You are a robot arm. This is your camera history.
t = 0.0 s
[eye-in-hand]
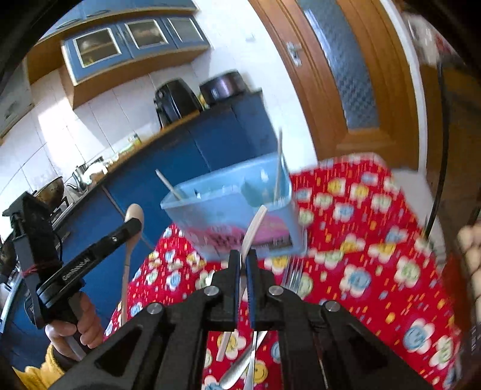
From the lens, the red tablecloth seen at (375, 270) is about 171 mm away.
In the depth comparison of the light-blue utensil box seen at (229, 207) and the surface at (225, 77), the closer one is the light-blue utensil box seen at (229, 207).
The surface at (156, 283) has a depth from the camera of 321 mm.
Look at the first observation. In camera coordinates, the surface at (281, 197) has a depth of 249 mm.
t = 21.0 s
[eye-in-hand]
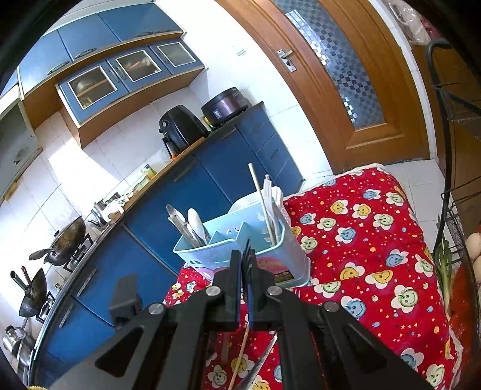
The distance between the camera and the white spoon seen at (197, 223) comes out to 318 mm.
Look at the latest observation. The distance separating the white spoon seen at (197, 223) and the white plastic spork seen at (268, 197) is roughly 149 mm.
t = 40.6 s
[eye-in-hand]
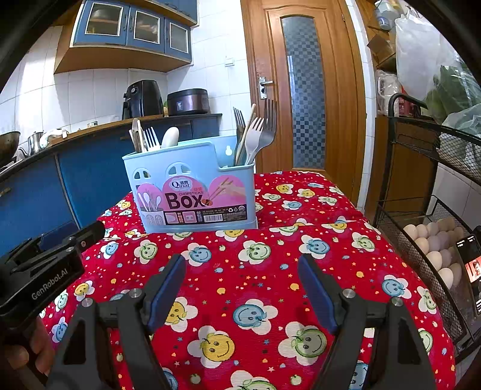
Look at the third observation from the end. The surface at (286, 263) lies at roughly 245 mm from the camera.
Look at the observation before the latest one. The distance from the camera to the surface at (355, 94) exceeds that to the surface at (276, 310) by 769 mm.
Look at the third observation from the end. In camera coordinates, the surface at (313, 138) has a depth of 1245 mm.
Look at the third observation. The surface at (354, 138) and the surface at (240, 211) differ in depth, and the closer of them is the surface at (240, 211).
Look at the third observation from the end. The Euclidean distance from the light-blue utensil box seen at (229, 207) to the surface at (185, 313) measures 167 mm.
